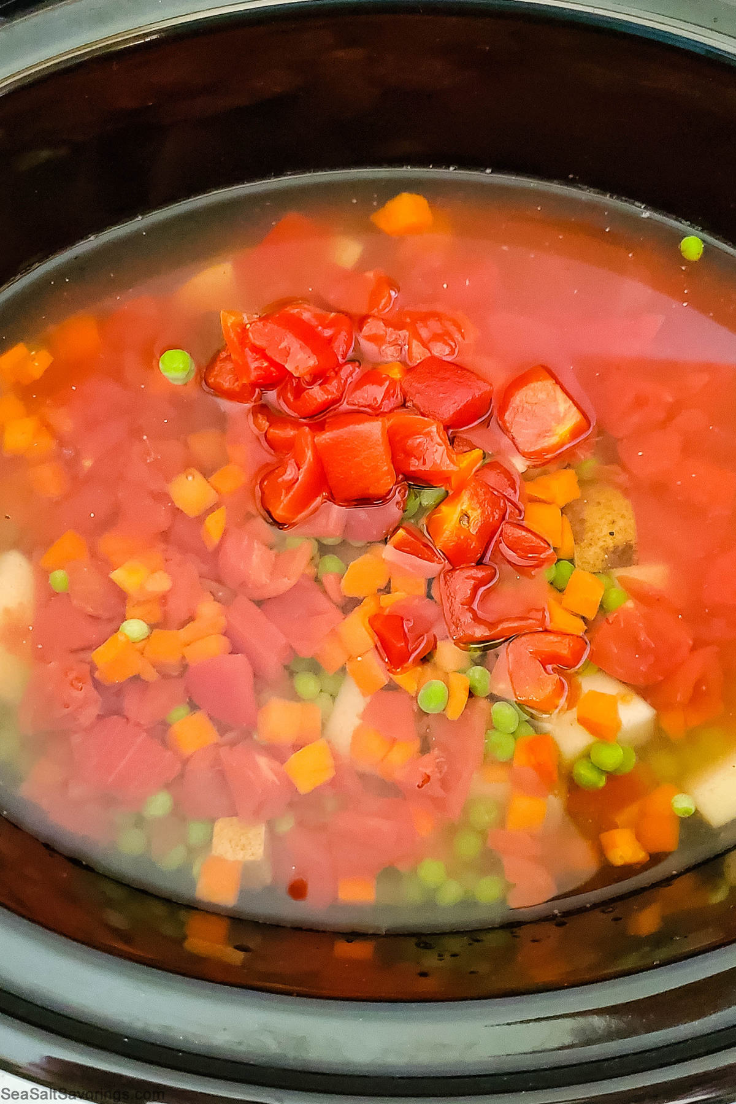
Q: I need to know: is the diced potato near (345, 716) over 5 in from the camera?
A: Yes
Q: Measure the diced tomato near (122, 759) to the diced potato near (345, 716), straight line. Tell me briefly.
A: Straight line: 2.0 in.
Q: what is distance between pixel (43, 617) and pixel (72, 220)
Tell me briefly.
A: Around 3.8 in.
Q: Compute the depth of pixel (383, 766) in camera coordinates. Tell me briefly.
A: About 10.0 in from the camera.
